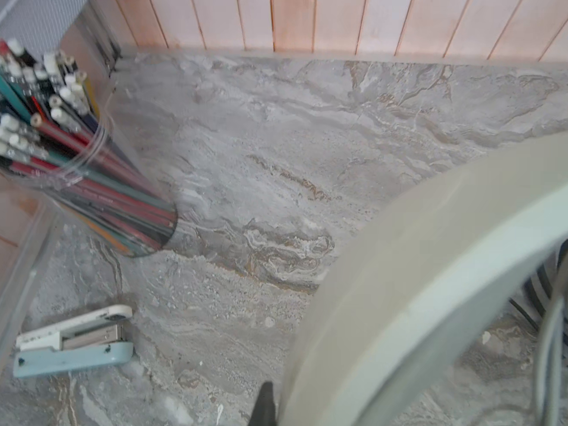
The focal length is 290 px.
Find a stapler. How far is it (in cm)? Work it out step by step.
Location: (84, 342)
Endpoints: (69, 319), (76, 369)
Size in the image = √((76 − 69)² + (369 − 319)²) = 50 px
Real size ≈ 4.5 cm
Distance = focal length × real size ÷ size in the image = 290 × 4.5 ÷ 50 = 26.1 cm
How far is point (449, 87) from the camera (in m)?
0.420
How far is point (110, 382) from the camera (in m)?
0.286
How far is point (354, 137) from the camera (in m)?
0.391
